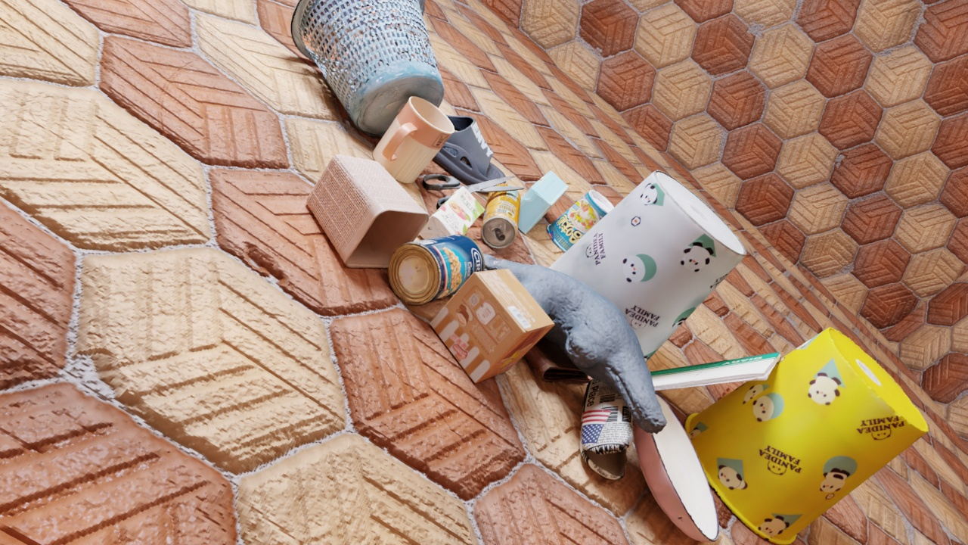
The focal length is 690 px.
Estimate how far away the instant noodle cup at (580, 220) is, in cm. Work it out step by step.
Edge pixels: (553, 242), (604, 196)
Actual span ~ 13.0 cm
Span in the image = sqrt((604 - 553)**2 + (242 - 196)**2) = 69 px
Depth = focal length * actual span / span in the image = 690 * 13.0 / 69 = 130.0 cm
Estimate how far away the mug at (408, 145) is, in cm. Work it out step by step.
Edge pixels: (438, 107), (389, 173)
Actual span ~ 12.3 cm
Span in the image = sqrt((438 - 389)**2 + (173 - 107)**2) = 82 px
Depth = focal length * actual span / span in the image = 690 * 12.3 / 82 = 103.5 cm
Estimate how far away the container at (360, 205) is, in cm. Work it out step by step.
Edge pixels: (332, 158), (415, 238)
Actual span ~ 13.8 cm
Span in the image = sqrt((415 - 332)**2 + (238 - 158)**2) = 115 px
Depth = focal length * actual span / span in the image = 690 * 13.8 / 115 = 82.8 cm
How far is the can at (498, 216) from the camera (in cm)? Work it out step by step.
Edge pixels: (503, 191), (497, 249)
Actual span ~ 9.5 cm
Span in the image = sqrt((503 - 497)**2 + (249 - 191)**2) = 58 px
Depth = focal length * actual span / span in the image = 690 * 9.5 / 58 = 113.0 cm
